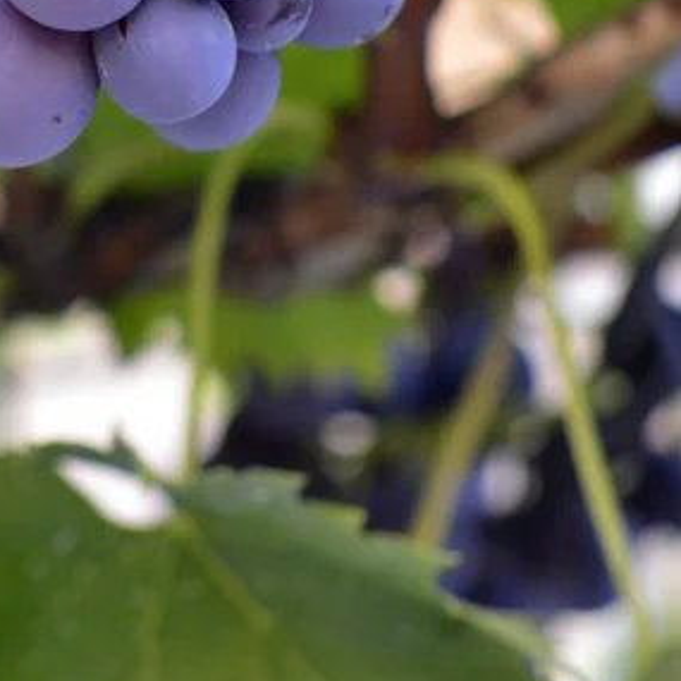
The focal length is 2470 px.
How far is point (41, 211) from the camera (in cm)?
38.5
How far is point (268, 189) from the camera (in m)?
0.38
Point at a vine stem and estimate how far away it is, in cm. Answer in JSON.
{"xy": [574, 385], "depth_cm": 32.6}
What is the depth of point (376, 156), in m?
0.35
